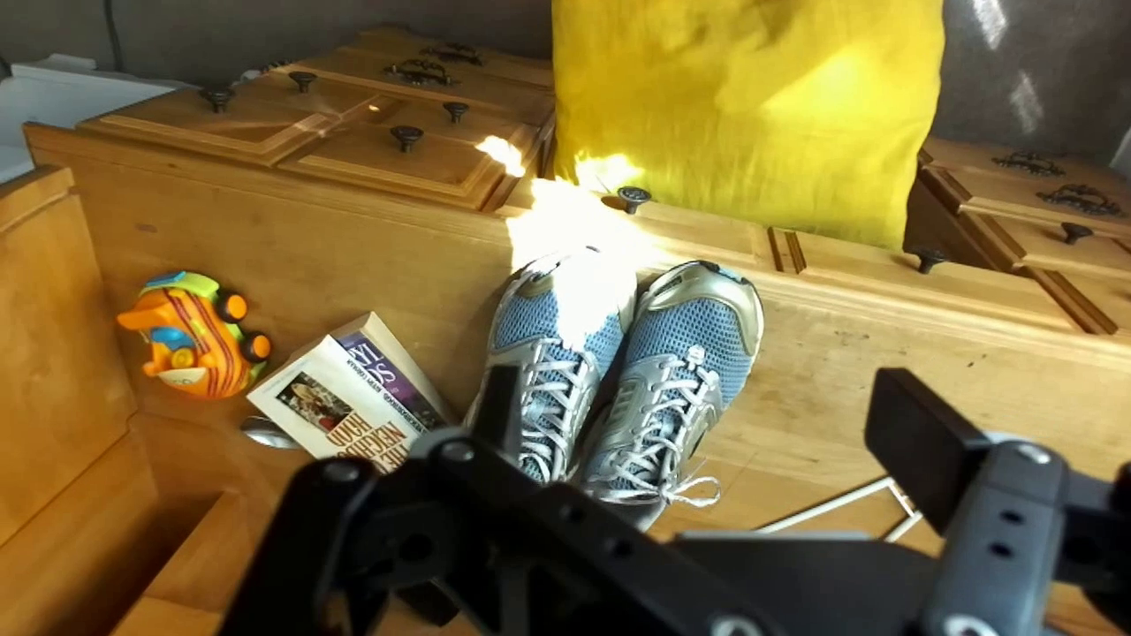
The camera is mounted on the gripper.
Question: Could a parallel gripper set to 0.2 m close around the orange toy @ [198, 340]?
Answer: Yes.

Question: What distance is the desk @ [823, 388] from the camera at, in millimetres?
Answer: 550 mm.

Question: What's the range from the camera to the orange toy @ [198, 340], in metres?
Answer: 0.559 m.

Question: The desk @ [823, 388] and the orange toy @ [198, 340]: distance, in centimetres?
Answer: 53.6 cm.

